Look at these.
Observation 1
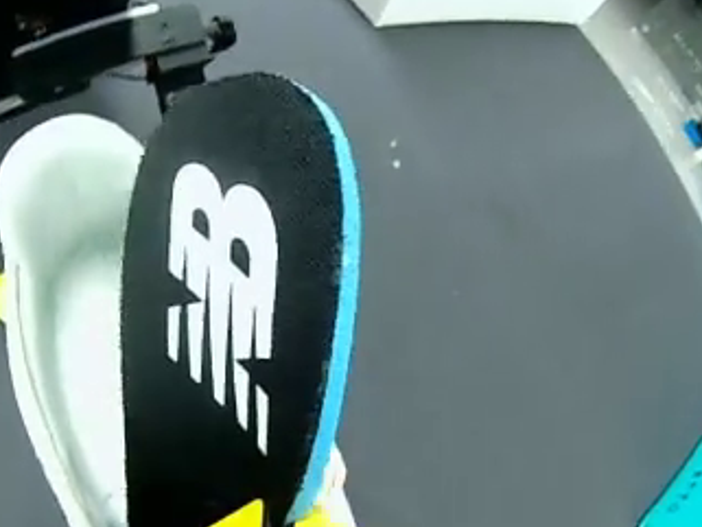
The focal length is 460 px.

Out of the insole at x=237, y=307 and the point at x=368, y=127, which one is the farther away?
The point at x=368, y=127
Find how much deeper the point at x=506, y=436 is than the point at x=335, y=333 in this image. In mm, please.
About 144mm
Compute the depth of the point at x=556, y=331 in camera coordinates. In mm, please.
About 272mm
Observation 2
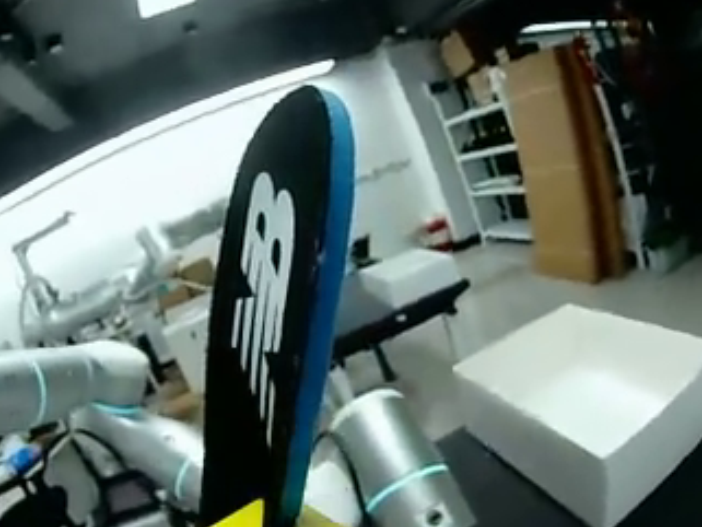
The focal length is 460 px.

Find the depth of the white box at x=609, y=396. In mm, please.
About 541mm
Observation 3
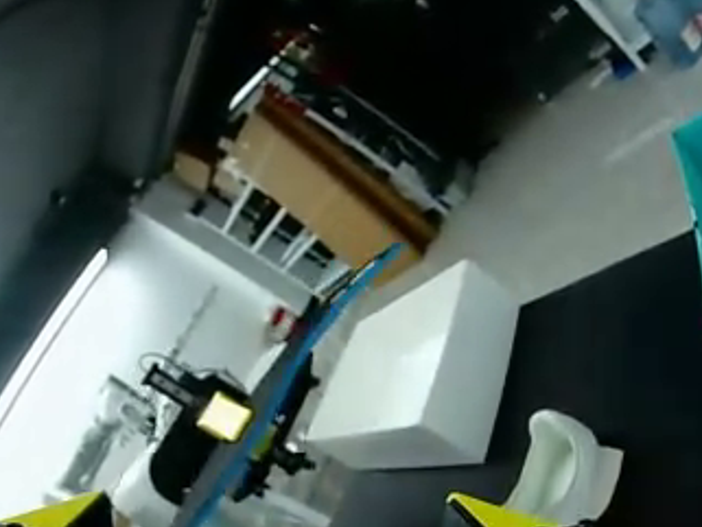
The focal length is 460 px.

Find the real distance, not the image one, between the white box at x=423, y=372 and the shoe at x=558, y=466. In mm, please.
About 257mm
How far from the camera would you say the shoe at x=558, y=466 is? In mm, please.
About 463mm
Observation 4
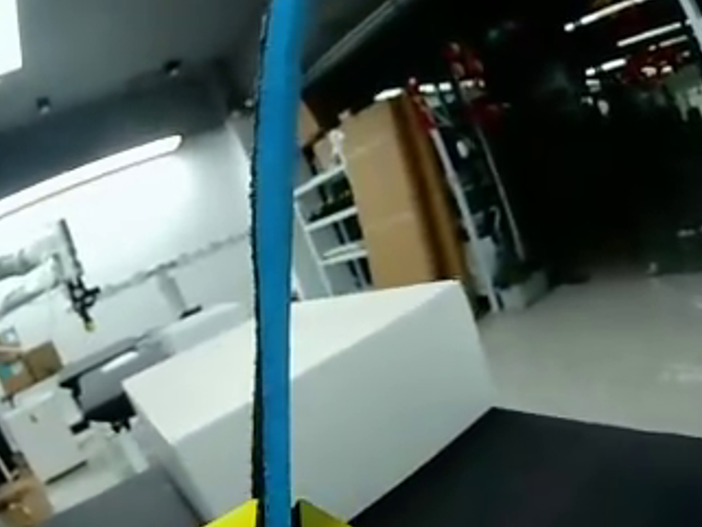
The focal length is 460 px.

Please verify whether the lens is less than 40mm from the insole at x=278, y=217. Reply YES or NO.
NO
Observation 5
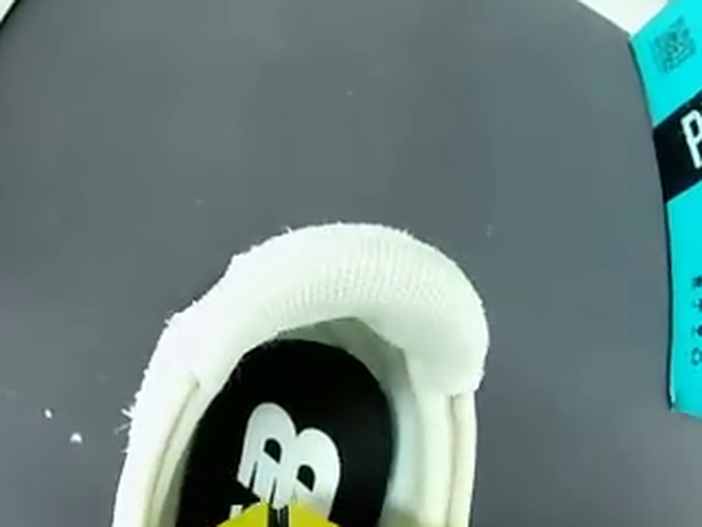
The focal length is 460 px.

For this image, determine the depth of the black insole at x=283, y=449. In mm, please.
About 117mm
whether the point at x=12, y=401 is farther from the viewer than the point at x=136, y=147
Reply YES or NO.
NO
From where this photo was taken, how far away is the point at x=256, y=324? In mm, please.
About 73mm
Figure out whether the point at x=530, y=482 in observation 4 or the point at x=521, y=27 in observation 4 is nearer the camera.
The point at x=530, y=482 in observation 4
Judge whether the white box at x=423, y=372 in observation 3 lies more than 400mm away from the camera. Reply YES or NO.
YES
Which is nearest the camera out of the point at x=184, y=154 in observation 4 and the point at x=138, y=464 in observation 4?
The point at x=138, y=464 in observation 4
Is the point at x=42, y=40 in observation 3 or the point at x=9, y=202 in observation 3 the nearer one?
The point at x=42, y=40 in observation 3
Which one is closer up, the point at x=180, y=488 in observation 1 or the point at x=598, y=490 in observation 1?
The point at x=180, y=488 in observation 1
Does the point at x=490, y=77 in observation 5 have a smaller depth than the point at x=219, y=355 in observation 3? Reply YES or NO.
YES
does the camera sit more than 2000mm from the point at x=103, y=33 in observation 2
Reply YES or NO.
YES
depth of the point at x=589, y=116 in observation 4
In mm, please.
About 3289mm
